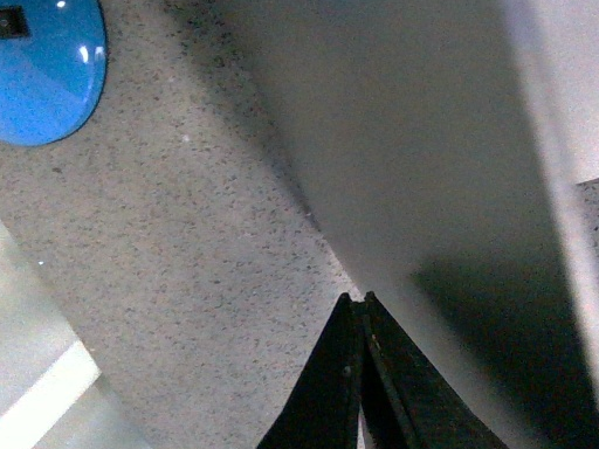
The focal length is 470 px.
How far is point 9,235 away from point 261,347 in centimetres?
20.6

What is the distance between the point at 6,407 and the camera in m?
0.31

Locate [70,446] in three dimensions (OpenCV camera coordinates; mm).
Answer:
(-174, 168, 360)

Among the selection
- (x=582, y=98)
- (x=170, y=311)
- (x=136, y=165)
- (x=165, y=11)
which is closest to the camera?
(x=582, y=98)

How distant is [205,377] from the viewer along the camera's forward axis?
347 millimetres

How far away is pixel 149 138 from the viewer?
27.2 cm

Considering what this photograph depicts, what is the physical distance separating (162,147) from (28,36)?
87mm

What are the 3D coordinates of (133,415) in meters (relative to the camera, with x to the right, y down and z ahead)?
(-0.139, 0.160, 0.396)

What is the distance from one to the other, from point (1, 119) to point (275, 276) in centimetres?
19.1

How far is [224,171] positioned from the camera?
267 millimetres

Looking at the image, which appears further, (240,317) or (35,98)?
(240,317)

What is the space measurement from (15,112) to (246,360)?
21.3cm

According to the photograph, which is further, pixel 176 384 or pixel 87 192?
pixel 176 384

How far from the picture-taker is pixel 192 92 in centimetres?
25.2

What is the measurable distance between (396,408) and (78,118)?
0.865 ft

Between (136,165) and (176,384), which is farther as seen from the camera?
(176,384)

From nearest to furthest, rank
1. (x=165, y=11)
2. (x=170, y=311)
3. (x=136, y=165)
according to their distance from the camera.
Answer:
(x=165, y=11), (x=136, y=165), (x=170, y=311)

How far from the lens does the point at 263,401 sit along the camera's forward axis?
13.34 inches

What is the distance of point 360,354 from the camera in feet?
0.27

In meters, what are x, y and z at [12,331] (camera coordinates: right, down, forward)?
(-0.207, 0.077, 0.340)

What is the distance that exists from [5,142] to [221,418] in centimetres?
24.7

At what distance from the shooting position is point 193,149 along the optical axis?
26.6cm

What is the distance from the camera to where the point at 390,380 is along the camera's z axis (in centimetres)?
7.4
